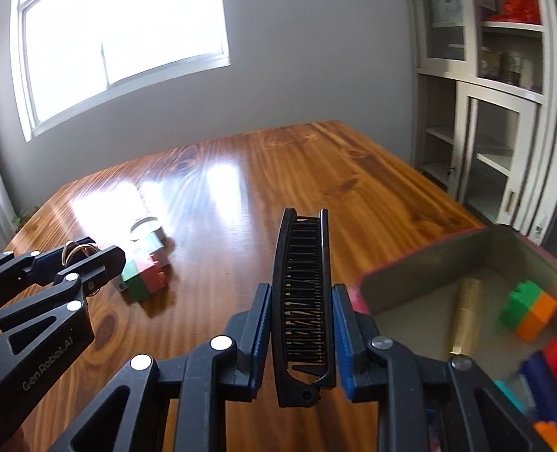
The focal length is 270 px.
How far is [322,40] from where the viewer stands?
41.60 inches

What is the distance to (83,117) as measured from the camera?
1082mm

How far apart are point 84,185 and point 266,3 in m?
1.07

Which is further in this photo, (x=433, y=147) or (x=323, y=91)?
(x=433, y=147)

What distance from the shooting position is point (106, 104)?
107.8 centimetres

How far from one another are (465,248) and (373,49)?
1.31 m

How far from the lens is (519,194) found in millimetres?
699

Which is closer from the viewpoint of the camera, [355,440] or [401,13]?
[355,440]

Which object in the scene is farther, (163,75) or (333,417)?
(163,75)

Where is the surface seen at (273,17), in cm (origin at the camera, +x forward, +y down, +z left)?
(97.5, -96.3, 4.5)

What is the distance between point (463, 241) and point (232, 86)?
4.019 ft

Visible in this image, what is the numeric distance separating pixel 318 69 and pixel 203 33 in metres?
0.60

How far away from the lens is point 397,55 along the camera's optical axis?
3.620ft

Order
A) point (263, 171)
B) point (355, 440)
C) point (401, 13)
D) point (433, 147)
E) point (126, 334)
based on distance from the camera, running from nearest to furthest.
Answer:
point (355, 440) → point (126, 334) → point (263, 171) → point (401, 13) → point (433, 147)

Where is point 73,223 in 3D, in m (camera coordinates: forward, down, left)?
(0.453, -0.004, 0.436)

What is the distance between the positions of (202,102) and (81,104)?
74.4 cm

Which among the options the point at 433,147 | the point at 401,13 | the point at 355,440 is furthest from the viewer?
the point at 433,147

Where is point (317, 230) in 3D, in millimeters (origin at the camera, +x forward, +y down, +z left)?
(138, 2, -20)

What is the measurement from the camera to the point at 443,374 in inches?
2.37

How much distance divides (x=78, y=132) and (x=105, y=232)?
120.0 cm

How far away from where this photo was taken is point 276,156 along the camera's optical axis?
0.55m

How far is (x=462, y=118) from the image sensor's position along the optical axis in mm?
922

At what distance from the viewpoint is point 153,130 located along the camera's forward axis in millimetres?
1196
